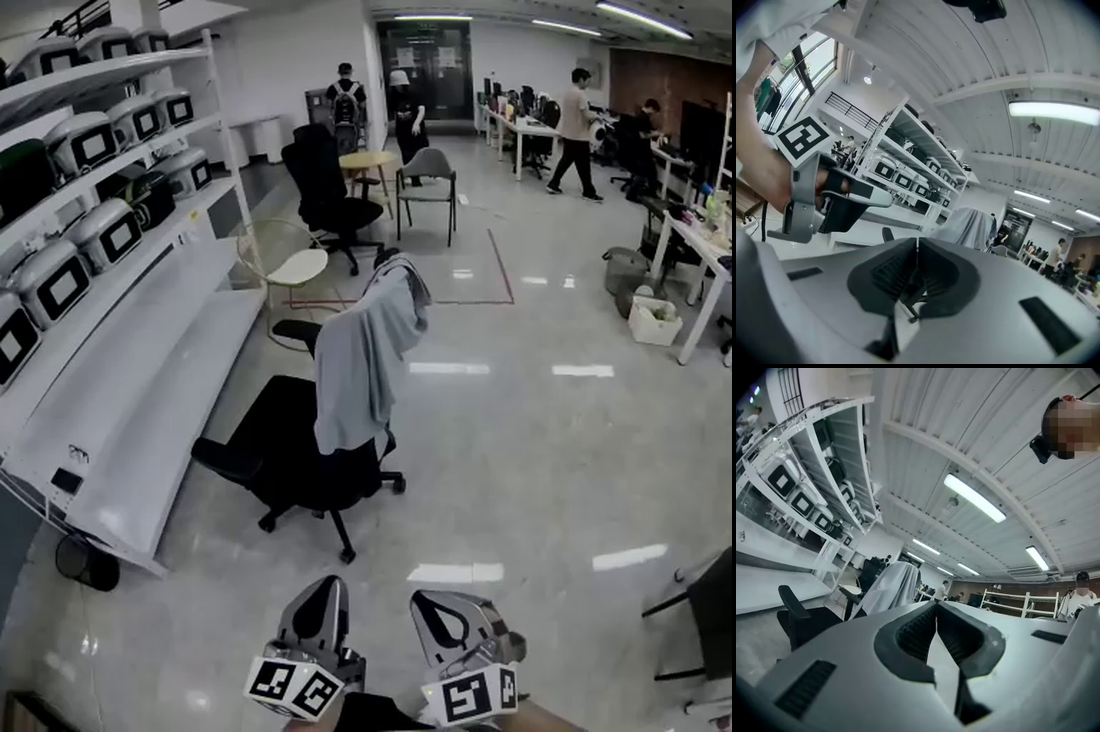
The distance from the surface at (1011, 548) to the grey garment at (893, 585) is 3.3 meters.
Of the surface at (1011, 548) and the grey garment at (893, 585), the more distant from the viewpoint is the surface at (1011, 548).
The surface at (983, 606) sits 3.7 meters from the camera.
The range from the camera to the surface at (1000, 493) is 1.2 meters.
